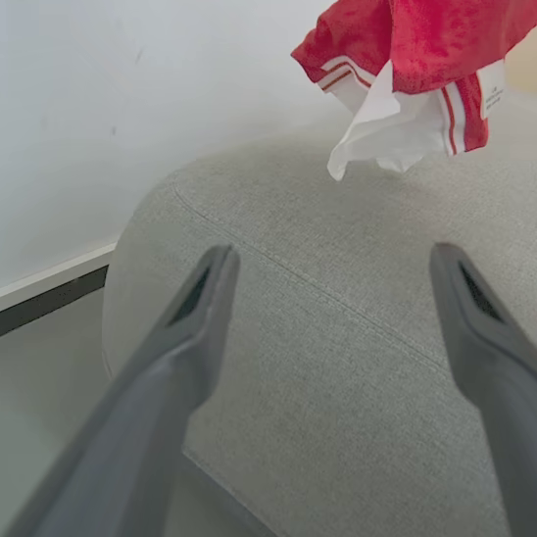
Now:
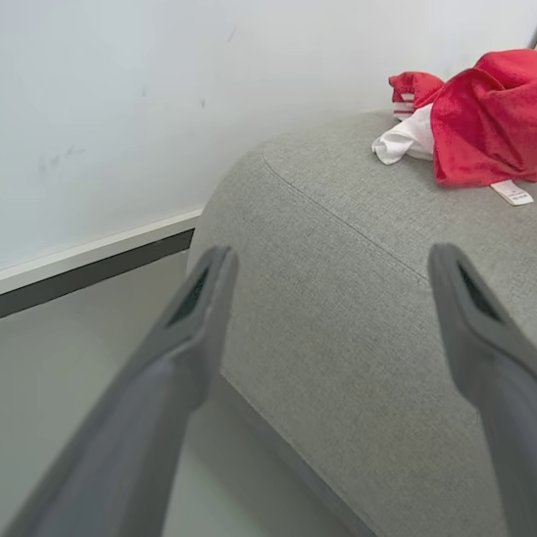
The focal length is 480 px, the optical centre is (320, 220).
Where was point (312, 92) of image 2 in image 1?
[235, 108]
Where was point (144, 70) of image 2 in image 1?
[43, 99]
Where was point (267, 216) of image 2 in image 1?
[181, 253]
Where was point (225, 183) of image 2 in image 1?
[136, 219]
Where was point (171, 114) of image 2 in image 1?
[80, 143]
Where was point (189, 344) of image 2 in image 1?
on the gripper
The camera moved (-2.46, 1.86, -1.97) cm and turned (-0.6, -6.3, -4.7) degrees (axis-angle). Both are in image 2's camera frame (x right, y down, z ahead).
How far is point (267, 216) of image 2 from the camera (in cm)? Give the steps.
Match in image 1: (181, 253)
Lens distortion: small
Corrected for the turn = (181, 253) rotated by (0.6, 6.3, 4.7) degrees = (235, 238)
Shift in x = 235 - 267 = -32 px
Pixels from centre = 235 - 320 = -85 px
Depth = (focal length * move right - pixels from centre * move ahead) / shift = (480 * (-2.46) - (-85) * (-1.97)) / (-32) = (-1180.8 - 167.45) / (-32) = -1348.25 / (-32) = 42.1 cm
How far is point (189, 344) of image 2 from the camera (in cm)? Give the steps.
Match in image 1: it moves with the camera, so can't triangulate
Depth by eye: about 8.0 cm
